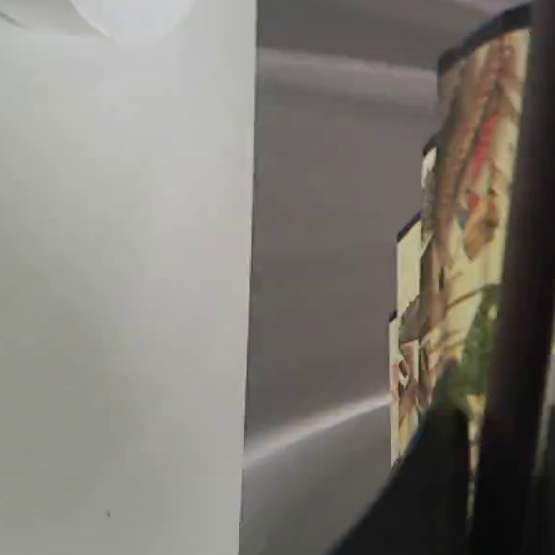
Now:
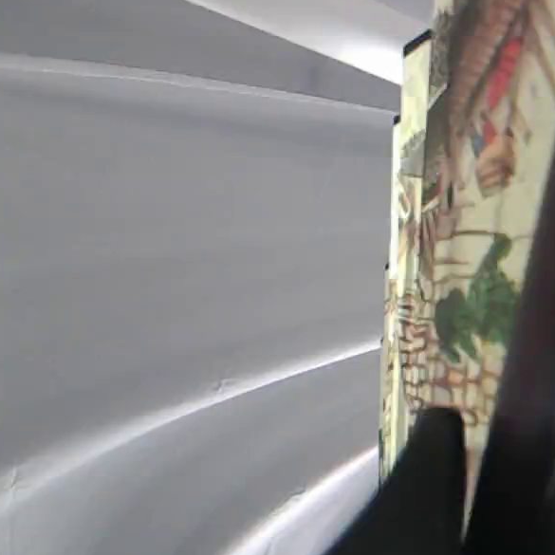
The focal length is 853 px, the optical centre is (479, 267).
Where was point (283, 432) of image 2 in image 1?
hidden
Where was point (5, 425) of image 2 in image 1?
hidden
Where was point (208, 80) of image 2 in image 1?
[408, 74]
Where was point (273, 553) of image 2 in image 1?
out of view
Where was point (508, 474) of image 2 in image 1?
on the gripper
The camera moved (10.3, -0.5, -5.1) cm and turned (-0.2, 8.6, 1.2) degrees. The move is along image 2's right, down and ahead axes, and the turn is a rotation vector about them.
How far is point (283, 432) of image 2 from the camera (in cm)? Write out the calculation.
Same point in image 1: hidden, so can't triangulate
Depth by eye ≈ 156.6 cm
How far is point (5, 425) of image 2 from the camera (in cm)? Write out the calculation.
Same point in image 1: hidden, so can't triangulate
Depth by eye ≈ 144.2 cm
